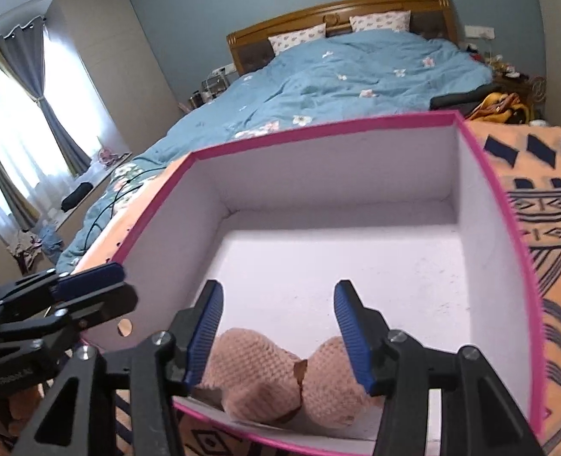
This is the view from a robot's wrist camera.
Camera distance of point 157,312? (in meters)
~0.245 meters
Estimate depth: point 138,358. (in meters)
~0.065 meters
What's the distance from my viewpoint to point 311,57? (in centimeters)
~129.0 centimeters
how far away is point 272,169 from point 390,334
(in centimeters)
~23.1 centimeters
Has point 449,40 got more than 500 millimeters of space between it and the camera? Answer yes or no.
yes
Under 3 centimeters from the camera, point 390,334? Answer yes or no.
no
